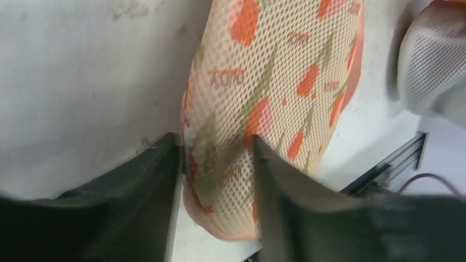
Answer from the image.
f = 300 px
Q1. Considering only the image, should the bag seen at (459, 49) be slid left or right to align with the gripper?
A1. Left

Q2. Would 50 cm of travel straight ahead put the fingertips short of the bag seen at (459, 49)?
A2. No

